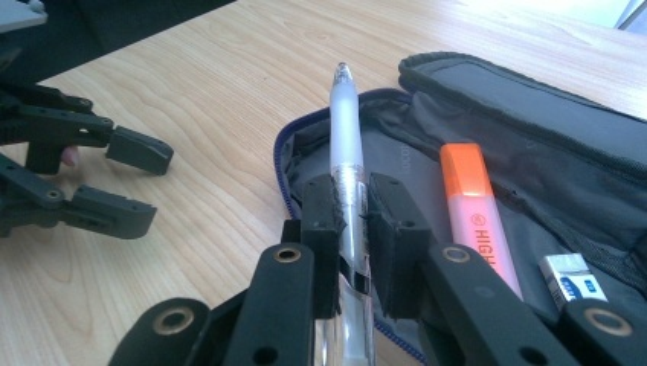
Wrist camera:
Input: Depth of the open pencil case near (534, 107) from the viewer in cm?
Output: Around 22.0 cm
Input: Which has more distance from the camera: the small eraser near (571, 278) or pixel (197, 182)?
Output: Pixel (197, 182)
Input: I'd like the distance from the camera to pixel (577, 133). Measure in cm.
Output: Around 18.7 cm
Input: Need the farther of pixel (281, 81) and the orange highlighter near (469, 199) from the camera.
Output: Pixel (281, 81)
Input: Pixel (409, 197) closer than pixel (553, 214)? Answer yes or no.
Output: Yes
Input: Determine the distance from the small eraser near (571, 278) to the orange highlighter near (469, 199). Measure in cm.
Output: Around 5.9 cm
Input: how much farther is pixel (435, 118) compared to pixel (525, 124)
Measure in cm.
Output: Around 3.9 cm
